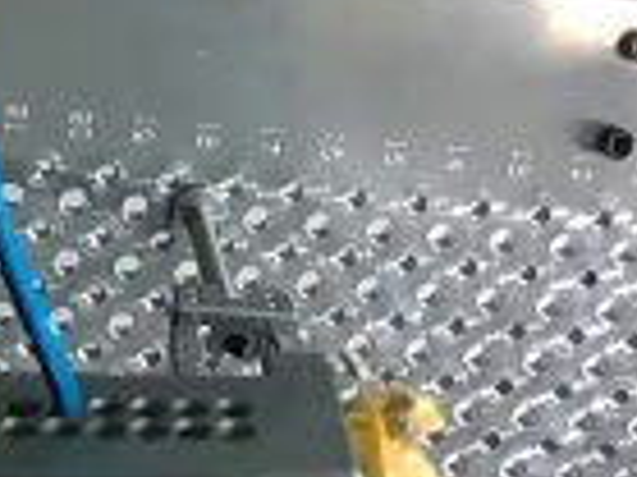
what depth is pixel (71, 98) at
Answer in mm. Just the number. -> 424
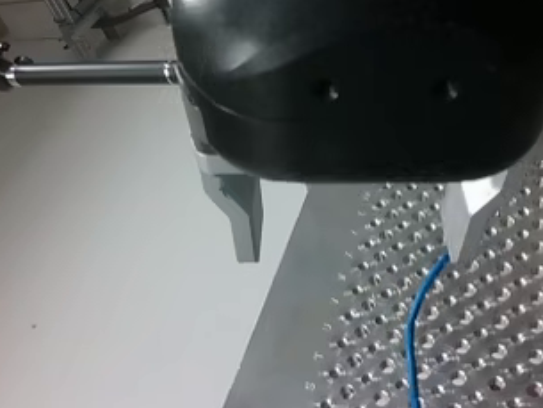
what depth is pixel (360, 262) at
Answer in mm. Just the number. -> 373
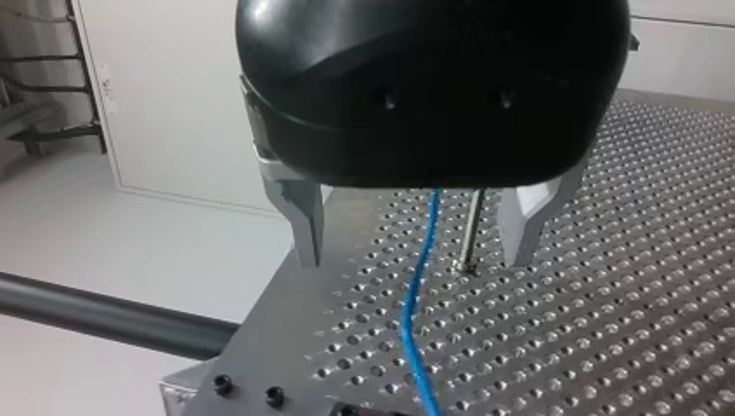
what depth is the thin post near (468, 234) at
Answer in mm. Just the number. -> 384
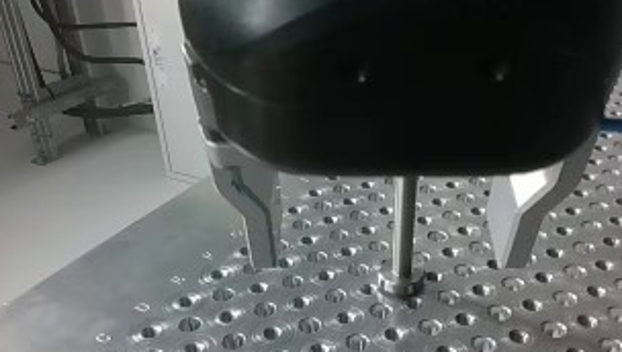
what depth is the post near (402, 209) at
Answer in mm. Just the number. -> 232
